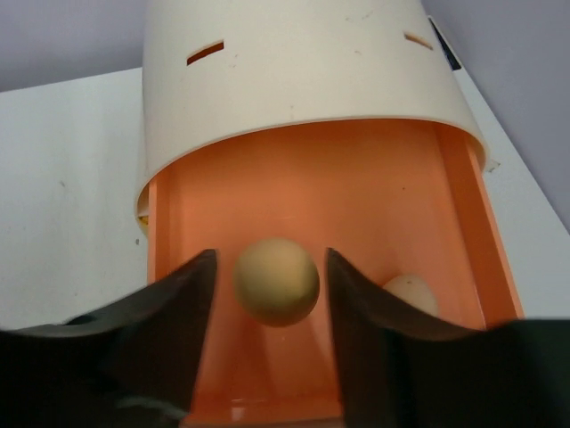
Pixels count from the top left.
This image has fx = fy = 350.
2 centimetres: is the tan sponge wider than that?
Yes.
